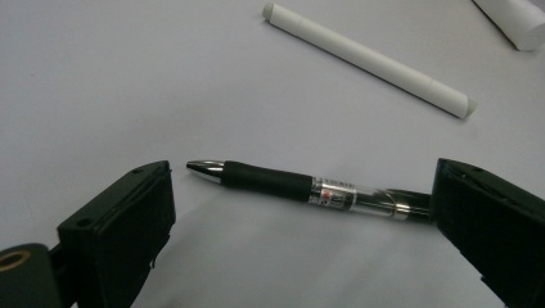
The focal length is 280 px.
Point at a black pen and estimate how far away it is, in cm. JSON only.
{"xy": [400, 204], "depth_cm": 12.1}
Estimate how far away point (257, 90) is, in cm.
15.7
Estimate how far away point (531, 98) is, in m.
0.185
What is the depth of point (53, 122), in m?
0.128
